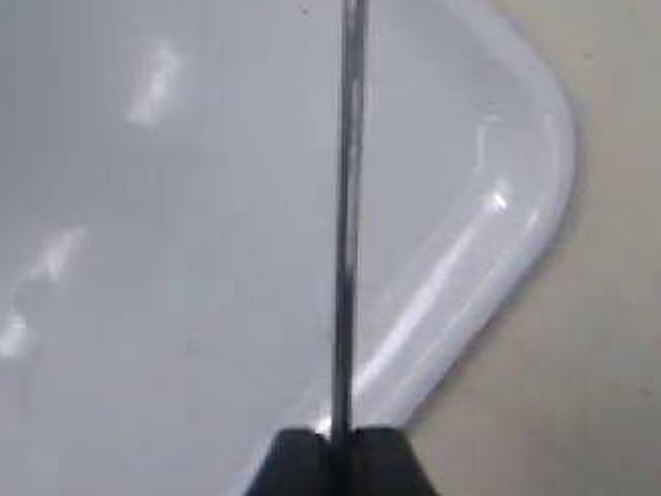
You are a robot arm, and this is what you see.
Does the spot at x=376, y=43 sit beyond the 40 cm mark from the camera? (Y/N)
N
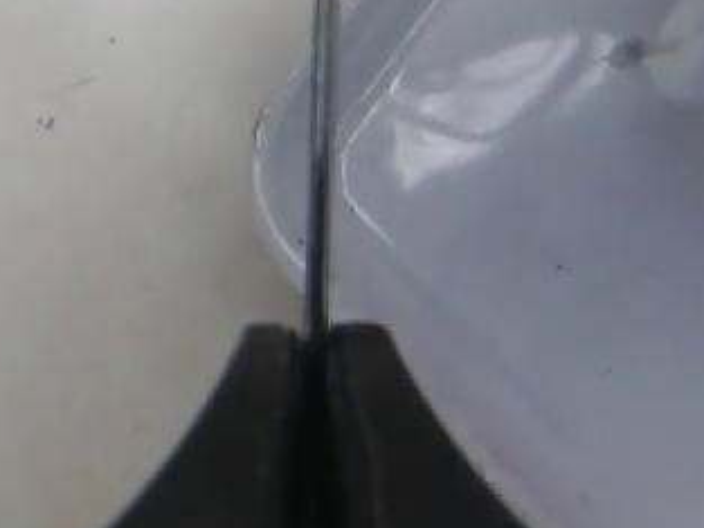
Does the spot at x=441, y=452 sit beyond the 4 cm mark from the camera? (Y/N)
Y
